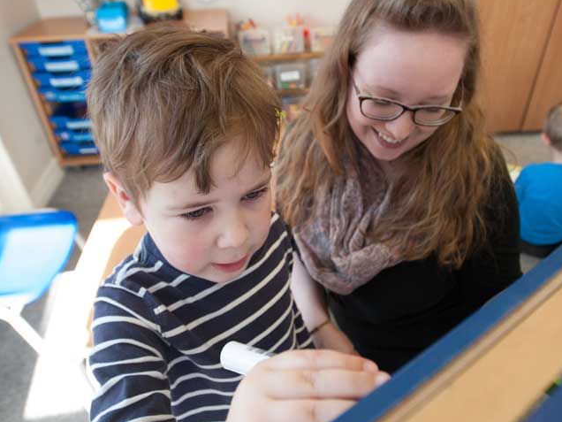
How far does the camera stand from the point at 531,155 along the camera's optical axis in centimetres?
274

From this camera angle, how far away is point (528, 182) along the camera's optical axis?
1789mm

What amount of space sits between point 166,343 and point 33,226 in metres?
1.21

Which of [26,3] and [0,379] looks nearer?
[0,379]

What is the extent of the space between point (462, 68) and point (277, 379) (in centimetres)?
67

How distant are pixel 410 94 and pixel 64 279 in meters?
1.84

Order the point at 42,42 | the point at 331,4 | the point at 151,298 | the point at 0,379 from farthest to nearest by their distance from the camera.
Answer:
1. the point at 331,4
2. the point at 42,42
3. the point at 0,379
4. the point at 151,298

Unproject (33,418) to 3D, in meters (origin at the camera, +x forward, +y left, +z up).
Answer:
(1.54, 0.84, -0.70)

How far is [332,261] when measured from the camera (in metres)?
0.93

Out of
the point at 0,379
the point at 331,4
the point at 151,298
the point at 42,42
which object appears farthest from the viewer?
the point at 331,4

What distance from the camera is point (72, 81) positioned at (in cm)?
247

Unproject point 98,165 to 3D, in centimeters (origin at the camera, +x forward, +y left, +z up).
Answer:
(283, 116, 29)

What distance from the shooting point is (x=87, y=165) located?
2.86m

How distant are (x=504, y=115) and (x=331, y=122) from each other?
8.50ft

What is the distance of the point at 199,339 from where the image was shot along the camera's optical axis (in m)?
0.65

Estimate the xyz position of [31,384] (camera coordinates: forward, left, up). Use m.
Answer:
(1.64, 0.90, -0.63)

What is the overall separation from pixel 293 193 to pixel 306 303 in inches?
10.4

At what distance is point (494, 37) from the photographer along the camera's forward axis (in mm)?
2546

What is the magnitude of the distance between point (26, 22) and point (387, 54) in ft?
8.49

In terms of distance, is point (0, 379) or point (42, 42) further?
point (42, 42)

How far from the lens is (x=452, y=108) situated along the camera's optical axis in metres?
0.73

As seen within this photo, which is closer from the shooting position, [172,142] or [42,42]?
[172,142]

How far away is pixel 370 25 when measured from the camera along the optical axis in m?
0.73
